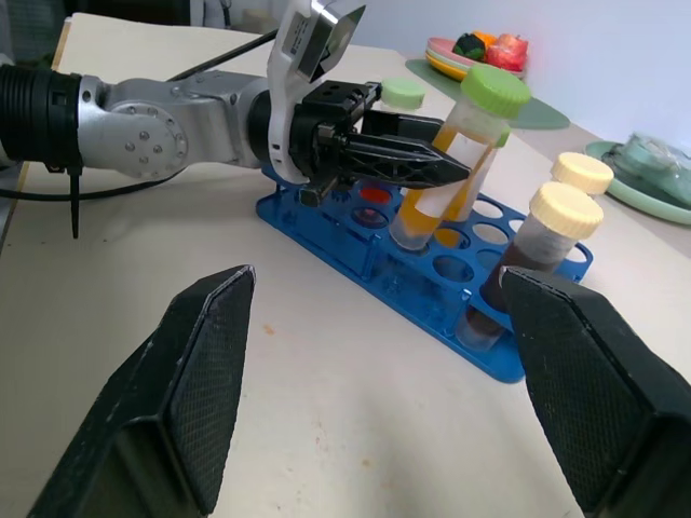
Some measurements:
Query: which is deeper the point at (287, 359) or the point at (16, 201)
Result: The point at (16, 201).
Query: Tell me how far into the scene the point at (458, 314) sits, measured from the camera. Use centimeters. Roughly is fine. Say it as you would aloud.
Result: Twenty-six centimetres.
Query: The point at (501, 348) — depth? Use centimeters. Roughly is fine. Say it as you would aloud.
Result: Twenty-seven centimetres.
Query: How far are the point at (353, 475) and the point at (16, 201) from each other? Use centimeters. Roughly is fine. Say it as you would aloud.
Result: Thirty centimetres.
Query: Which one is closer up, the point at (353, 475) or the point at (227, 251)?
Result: The point at (353, 475).
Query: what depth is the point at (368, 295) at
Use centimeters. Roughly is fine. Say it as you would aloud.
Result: Thirty centimetres.
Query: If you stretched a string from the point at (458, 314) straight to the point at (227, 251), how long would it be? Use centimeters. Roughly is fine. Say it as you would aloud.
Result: Sixteen centimetres.
